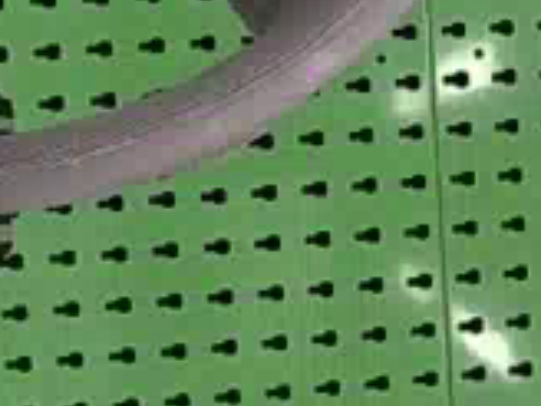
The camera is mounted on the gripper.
<question>What depth does the camera see the spot at 11,41 at? Tell me briefly.</question>
<answer>The depth is 0.682 m.</answer>
<question>Compute the depth of the spot at 222,14 in camera coordinates. Tell me briefly.</question>
<answer>The spot at 222,14 sits about 0.690 m away.</answer>
<question>Need depth of the spot at 11,302 from the camera. Tell me briefly.</question>
<answer>The camera is 0.696 m from the spot at 11,302.</answer>
<question>is the spot at 4,265 closer than 1.4 m to the camera</question>
<answer>Yes</answer>
